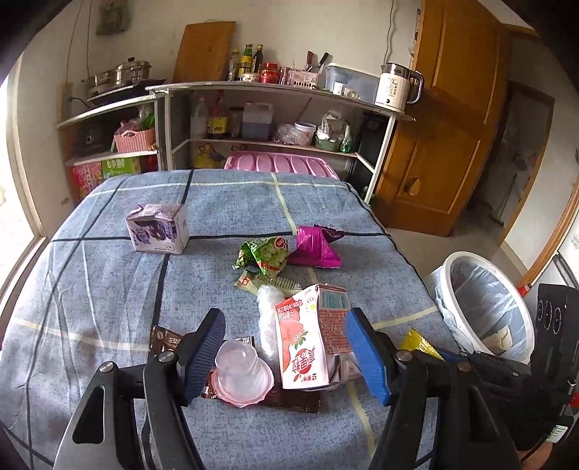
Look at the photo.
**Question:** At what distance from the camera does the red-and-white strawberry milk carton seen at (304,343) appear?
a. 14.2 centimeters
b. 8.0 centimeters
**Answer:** a

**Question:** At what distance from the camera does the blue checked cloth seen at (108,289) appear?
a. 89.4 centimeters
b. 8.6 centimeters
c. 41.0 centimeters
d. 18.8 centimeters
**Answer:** d

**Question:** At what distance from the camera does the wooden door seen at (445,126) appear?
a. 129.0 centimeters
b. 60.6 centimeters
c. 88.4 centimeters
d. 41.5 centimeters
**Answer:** c

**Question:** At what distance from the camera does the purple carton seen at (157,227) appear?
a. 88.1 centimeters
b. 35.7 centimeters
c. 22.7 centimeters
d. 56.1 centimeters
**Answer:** c

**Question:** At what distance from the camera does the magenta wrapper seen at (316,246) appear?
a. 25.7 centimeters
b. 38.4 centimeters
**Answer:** a

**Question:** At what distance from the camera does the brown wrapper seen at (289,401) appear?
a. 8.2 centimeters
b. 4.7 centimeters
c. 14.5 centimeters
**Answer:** c

